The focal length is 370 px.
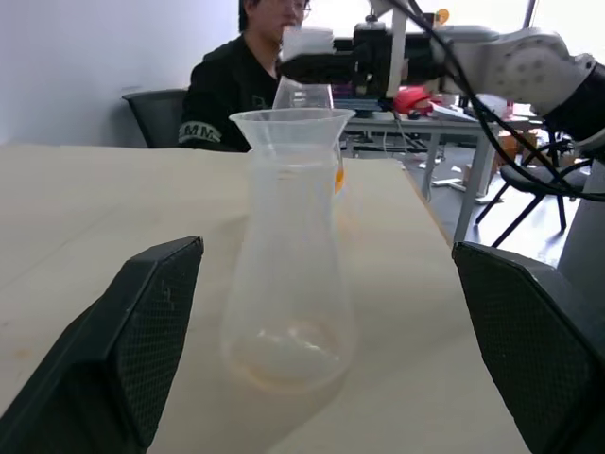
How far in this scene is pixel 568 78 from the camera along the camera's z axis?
292mm

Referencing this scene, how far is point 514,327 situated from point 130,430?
0.074 meters

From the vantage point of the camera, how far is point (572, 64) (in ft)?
0.955

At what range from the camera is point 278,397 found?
0.212 metres

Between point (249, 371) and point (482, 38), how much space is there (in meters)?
0.305

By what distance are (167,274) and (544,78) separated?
13.32 inches

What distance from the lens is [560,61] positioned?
0.289 m

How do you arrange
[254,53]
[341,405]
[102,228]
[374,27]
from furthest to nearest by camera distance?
1. [254,53]
2. [102,228]
3. [374,27]
4. [341,405]

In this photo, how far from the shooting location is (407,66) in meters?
0.300

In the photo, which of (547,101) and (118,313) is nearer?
(118,313)

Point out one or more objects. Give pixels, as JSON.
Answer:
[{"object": "funnel", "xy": [290, 128]}]

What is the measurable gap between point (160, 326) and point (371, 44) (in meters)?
0.285

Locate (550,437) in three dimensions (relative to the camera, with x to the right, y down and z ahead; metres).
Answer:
(0.044, 0.037, 0.065)

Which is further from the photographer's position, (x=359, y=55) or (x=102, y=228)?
(x=102, y=228)

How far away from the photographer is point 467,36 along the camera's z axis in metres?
0.294

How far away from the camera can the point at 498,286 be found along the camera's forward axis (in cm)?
8.0

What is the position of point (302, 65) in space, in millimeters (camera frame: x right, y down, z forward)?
(2, -133, 299)

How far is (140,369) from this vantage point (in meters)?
0.064
